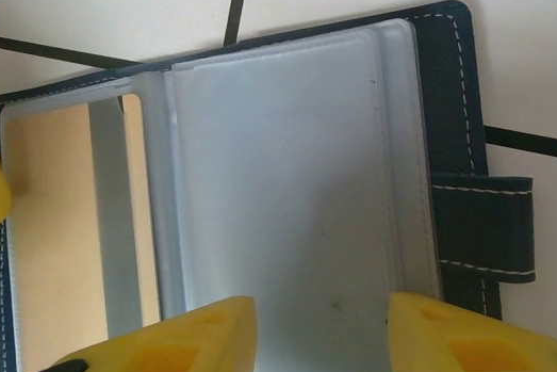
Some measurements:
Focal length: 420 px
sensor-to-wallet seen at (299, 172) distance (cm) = 9.8
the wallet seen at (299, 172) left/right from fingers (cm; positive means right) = -0.5
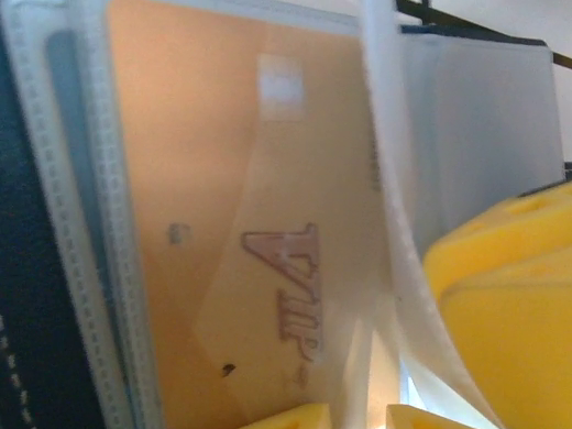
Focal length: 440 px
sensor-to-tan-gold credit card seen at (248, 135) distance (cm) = 7.9
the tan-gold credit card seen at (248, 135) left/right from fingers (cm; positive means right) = -2.0
